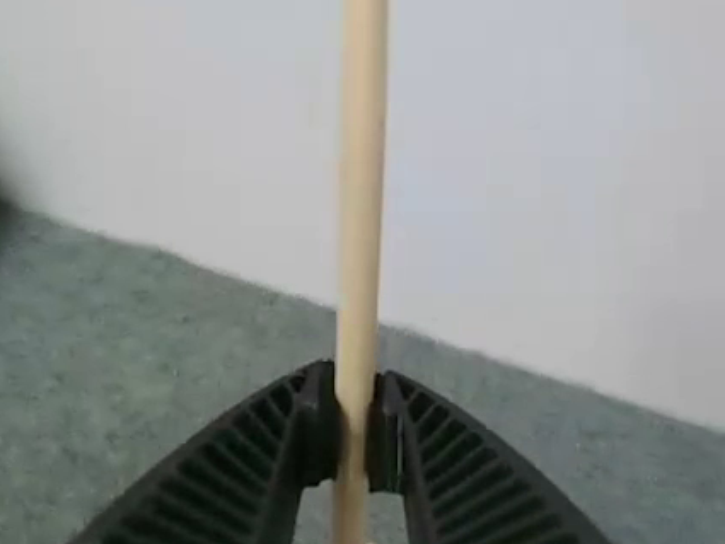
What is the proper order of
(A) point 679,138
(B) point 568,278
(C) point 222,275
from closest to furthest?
(A) point 679,138, (B) point 568,278, (C) point 222,275

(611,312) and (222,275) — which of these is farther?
(222,275)

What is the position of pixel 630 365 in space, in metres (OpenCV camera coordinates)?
(0.175, 0.061, 0.494)

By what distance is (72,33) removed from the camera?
51.2 cm

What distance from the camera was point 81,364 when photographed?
50.0 cm

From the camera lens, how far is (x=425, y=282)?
518mm

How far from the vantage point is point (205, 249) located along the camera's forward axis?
57.8 cm

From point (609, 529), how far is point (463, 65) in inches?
10.63

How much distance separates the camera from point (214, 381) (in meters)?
0.495

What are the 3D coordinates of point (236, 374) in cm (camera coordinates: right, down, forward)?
(-8.0, 6.5, 50.0)

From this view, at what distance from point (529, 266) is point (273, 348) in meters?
0.177

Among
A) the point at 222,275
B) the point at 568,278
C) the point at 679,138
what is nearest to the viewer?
the point at 679,138

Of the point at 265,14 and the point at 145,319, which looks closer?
the point at 265,14

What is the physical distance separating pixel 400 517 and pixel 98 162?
0.331 metres

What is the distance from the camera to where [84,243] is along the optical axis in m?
0.597

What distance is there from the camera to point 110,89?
52.6 centimetres

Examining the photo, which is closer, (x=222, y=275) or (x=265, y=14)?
(x=265, y=14)

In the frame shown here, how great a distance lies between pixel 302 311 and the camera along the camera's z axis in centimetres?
55.3

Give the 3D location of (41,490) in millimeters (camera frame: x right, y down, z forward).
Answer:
(-168, 114, 427)

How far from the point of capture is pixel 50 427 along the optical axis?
1.512 ft

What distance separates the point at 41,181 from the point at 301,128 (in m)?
0.232

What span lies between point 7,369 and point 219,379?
0.126 metres

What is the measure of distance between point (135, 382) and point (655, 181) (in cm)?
33.2
